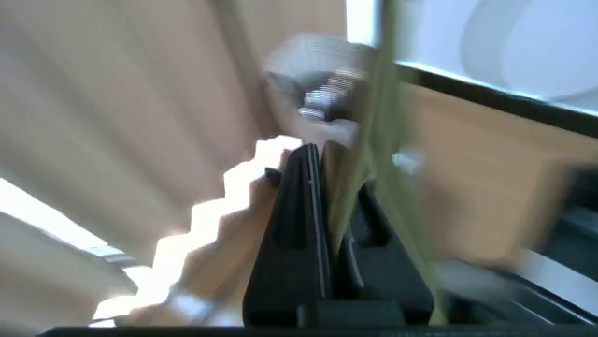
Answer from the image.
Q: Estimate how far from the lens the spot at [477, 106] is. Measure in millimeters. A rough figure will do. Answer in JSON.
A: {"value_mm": 1297}
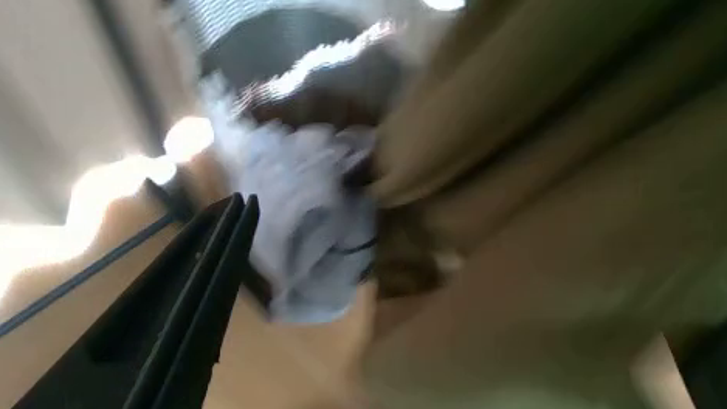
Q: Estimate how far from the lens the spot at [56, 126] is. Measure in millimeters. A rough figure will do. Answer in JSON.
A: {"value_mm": 869}
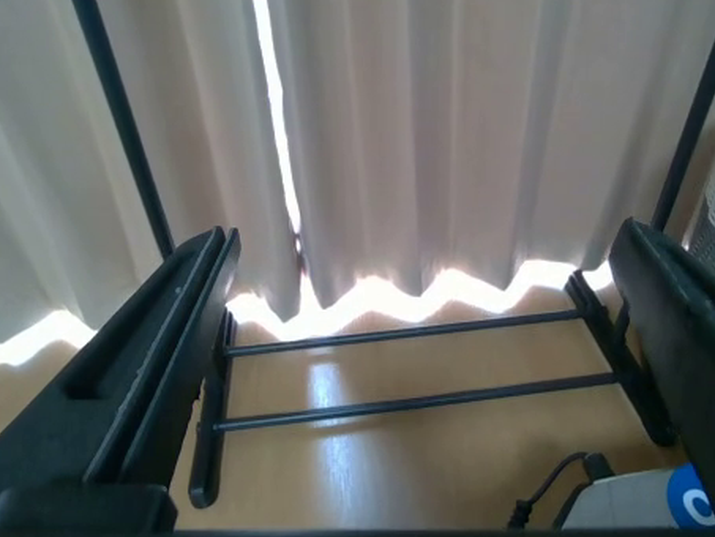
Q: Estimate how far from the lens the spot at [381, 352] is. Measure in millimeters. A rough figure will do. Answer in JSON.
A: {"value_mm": 1008}
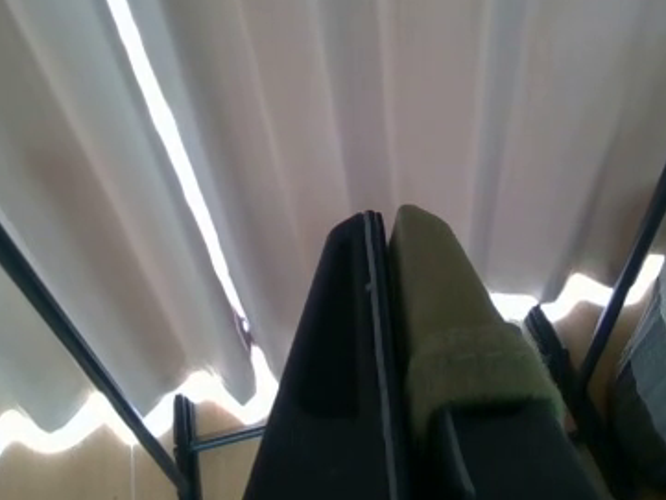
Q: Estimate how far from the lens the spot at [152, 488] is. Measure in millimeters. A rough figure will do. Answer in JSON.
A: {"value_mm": 1131}
